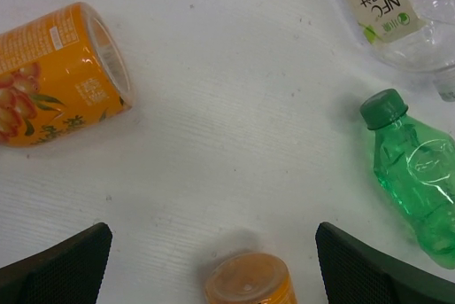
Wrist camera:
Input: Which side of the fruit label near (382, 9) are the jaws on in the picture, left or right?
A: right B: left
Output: B
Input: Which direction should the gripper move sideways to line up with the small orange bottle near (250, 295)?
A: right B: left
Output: A
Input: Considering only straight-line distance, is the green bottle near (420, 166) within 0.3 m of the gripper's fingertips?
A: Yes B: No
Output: A
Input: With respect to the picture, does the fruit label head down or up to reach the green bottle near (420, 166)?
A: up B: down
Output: B
